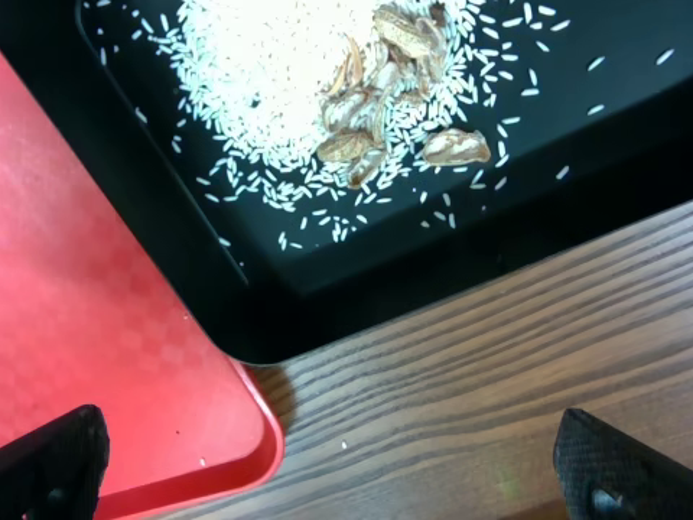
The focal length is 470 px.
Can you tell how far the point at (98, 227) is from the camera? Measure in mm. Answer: That's 235 millimeters.
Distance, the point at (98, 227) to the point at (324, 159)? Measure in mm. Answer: My estimate is 123 millimeters.
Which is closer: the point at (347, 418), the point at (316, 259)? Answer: The point at (316, 259) is closer.
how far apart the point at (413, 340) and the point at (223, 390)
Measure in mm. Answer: I get 115 millimeters.
